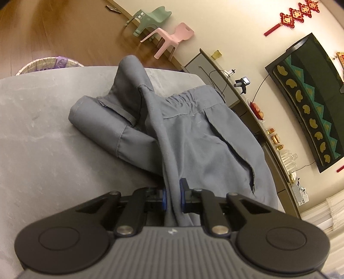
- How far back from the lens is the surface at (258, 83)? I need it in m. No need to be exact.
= 1.58
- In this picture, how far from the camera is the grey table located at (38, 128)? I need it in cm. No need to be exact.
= 12
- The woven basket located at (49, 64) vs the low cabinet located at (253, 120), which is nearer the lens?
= woven basket
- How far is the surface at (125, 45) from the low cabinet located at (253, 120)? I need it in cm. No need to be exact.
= 168
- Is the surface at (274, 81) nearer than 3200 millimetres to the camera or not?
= yes
